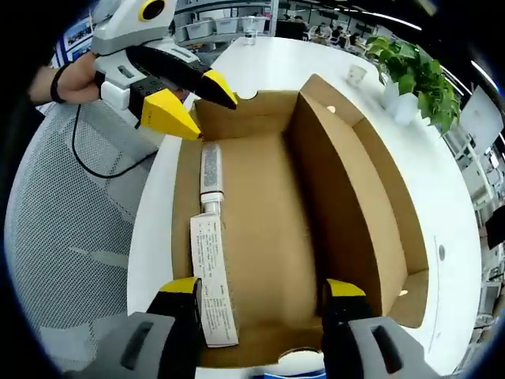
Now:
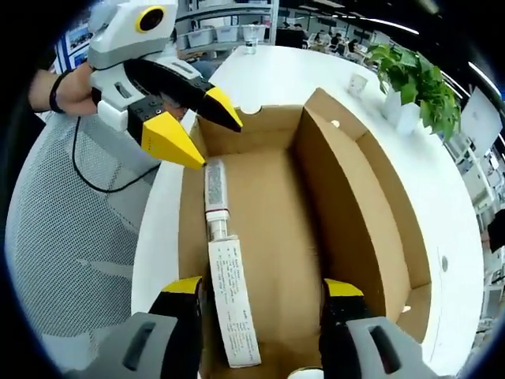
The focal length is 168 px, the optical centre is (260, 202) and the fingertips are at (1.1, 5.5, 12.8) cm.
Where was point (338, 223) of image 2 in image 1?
[333, 206]
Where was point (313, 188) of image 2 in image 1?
[308, 171]
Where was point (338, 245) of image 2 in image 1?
[332, 229]
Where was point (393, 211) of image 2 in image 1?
[389, 196]
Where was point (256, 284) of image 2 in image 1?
[249, 267]
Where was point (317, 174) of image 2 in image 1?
[312, 156]
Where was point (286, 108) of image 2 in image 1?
[282, 93]
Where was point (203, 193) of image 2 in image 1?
[199, 174]
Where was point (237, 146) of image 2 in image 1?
[233, 130]
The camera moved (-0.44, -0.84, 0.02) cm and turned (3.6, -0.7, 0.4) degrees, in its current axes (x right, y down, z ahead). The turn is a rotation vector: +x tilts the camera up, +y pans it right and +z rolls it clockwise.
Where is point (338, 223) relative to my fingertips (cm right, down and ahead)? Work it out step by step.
Same point in image 1: (333, 206)
Lens distortion: small
With the camera's turn undone = (333, 206) rotated by (-3.6, 0.7, -0.4) degrees = (336, 216)
Shift in y = 216 - 223 = -7 px, too small to triangulate
Estimated depth ≈ 16.6 cm
Right of the camera ≈ 8.5 cm
Down from the camera ≈ 2.3 cm
From the fingertips = (right, down, depth) - fingertips = (8.5, 2.3, 16.6) - (1.1, 5.5, 12.8) = (7.4, -3.2, 3.8) cm
Would closing now pinch that exact spot? no
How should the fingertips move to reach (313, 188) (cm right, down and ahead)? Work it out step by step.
Same point in image 1: (308, 171)
Lens distortion: small
With the camera's turn undone = (308, 171) rotated by (-3.6, 0.7, -0.4) degrees = (310, 181)
Shift in y = 181 - 188 = -7 px, too small to triangulate
Estimated depth ≈ 21.9 cm
Right of the camera ≈ 7.3 cm
Down from the camera ≈ -2.0 cm
From the fingertips = (right, down, depth) - fingertips = (7.3, -2.0, 21.9) - (1.1, 5.5, 12.8) = (6.2, -7.5, 9.1) cm
Would closing now pinch that exact spot? no
